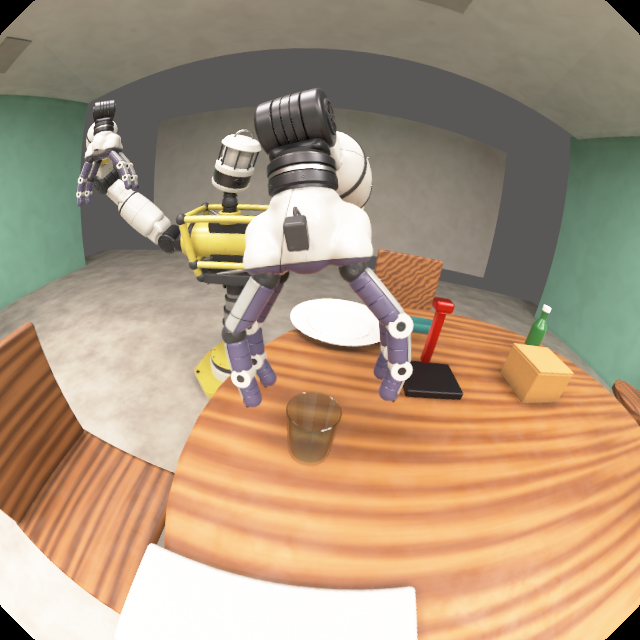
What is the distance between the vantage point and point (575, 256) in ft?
7.831

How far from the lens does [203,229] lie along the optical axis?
3.533ft

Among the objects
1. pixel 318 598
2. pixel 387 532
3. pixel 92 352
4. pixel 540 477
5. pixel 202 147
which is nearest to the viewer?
pixel 318 598

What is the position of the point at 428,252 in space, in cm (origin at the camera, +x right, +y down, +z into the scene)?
(247.7, -154.1, 541.0)

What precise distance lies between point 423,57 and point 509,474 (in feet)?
12.277

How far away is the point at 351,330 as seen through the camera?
69.3cm

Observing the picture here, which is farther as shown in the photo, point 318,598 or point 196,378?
point 196,378

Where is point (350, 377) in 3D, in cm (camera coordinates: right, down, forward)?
(6.2, 11.7, 51.4)

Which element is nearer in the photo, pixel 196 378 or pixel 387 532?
pixel 387 532

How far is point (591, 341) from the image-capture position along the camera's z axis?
204.7 cm

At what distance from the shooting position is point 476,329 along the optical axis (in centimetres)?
79.9

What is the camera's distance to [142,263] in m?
3.637

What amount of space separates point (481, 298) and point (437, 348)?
157.74 inches

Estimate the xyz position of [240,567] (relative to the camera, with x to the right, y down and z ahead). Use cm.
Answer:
(-8.6, 26.7, 17.8)

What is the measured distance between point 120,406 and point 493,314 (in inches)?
167.40

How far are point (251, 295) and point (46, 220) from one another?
5.037 m

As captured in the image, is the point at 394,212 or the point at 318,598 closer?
the point at 318,598

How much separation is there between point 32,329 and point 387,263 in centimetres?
155.5

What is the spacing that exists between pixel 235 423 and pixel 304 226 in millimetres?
324

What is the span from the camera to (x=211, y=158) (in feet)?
15.768

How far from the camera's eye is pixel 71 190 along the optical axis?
8.475ft

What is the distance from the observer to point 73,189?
2.621 m

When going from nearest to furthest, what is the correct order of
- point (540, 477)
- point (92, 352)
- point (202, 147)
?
point (540, 477) → point (92, 352) → point (202, 147)
